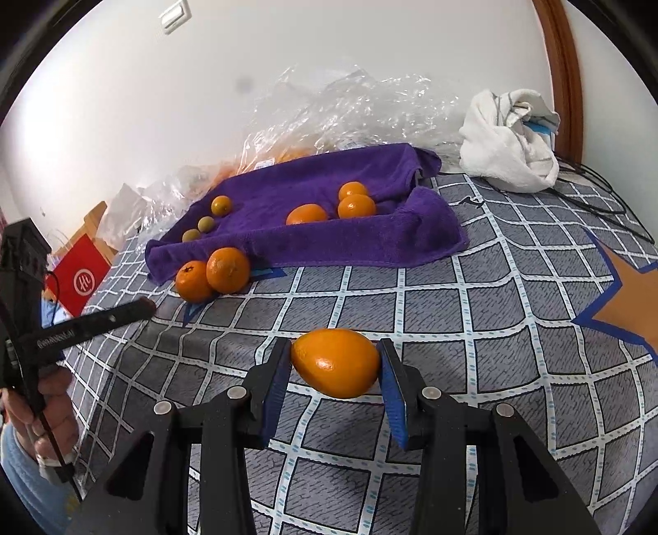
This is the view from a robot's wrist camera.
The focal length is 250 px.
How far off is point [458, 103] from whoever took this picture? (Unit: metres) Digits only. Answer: 0.314
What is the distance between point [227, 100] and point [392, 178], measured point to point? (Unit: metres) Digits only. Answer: 0.453
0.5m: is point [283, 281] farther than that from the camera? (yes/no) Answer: no
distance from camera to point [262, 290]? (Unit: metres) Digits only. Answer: 0.214
